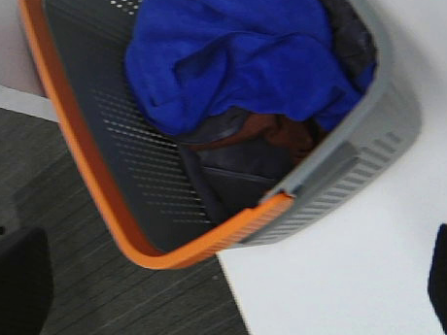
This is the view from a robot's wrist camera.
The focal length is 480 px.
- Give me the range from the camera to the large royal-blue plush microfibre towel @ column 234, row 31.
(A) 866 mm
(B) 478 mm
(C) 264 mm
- B
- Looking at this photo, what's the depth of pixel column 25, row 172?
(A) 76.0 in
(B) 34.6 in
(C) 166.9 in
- A
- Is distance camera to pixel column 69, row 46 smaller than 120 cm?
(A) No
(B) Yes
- B
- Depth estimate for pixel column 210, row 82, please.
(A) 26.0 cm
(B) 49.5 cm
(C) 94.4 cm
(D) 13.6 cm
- B
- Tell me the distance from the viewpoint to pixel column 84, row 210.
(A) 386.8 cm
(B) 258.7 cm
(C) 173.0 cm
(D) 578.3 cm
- C
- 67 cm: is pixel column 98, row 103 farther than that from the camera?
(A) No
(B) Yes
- A
